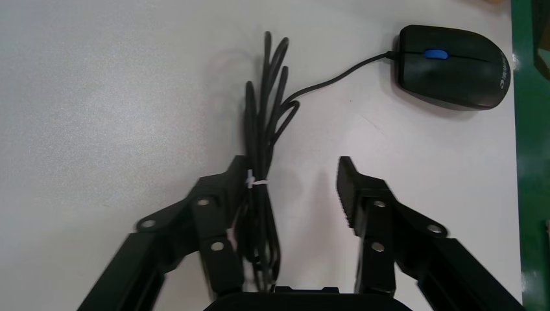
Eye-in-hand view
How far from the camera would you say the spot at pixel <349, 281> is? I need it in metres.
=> about 0.189 metres
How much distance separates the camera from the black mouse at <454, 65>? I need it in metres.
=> about 0.204 metres
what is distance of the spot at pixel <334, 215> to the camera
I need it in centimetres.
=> about 19.0 centimetres
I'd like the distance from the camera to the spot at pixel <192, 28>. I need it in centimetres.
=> about 17.7 centimetres
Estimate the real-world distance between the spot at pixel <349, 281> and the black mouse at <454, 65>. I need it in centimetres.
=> about 17.1 centimetres
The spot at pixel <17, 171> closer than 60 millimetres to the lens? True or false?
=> false
